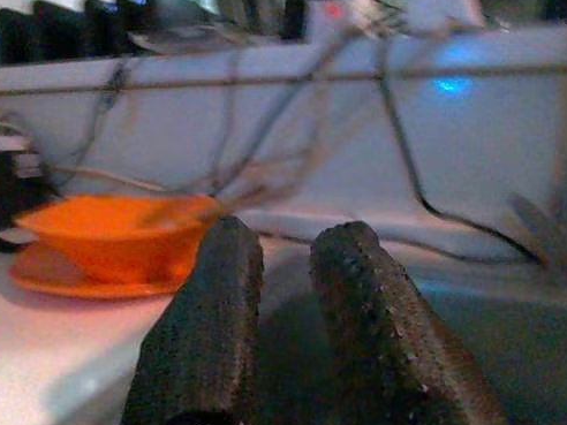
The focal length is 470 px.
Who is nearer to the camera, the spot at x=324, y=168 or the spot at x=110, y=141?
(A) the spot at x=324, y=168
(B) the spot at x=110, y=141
A
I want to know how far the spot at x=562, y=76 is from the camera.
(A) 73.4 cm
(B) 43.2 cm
B
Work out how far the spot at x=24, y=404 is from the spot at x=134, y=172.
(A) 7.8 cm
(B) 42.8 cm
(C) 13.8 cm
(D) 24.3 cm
B
